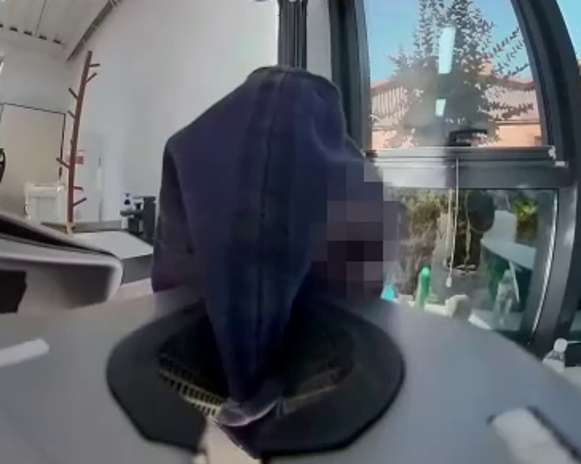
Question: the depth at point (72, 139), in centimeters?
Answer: 93

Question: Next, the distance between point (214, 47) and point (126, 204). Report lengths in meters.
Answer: 0.81

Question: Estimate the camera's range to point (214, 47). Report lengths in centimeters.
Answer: 69

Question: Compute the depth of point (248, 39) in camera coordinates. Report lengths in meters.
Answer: 0.61

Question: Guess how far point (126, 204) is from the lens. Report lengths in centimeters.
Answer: 97

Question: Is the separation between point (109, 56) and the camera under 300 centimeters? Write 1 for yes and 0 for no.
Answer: 1

